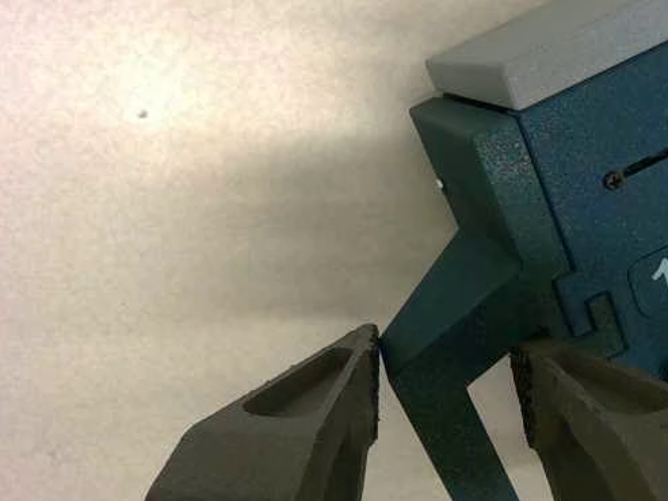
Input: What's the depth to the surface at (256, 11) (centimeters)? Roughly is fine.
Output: 18 centimeters
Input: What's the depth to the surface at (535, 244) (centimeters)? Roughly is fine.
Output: 12 centimeters
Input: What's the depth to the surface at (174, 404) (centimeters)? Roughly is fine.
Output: 22 centimeters
